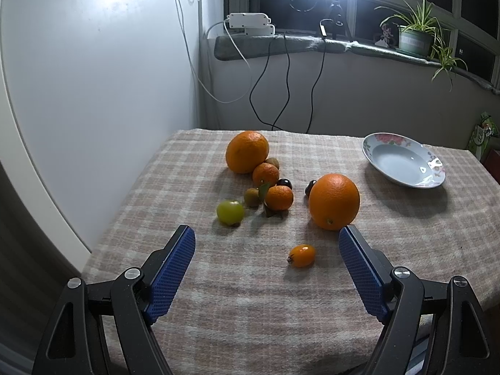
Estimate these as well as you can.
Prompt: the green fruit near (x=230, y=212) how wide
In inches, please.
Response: 1.4 in

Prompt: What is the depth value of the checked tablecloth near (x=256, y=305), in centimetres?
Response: 19.0 cm

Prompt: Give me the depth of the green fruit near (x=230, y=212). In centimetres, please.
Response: 27.0 cm

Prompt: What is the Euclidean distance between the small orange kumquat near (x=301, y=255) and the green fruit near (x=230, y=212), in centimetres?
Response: 10.3 cm

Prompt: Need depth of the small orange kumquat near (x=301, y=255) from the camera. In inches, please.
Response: 8.7 in

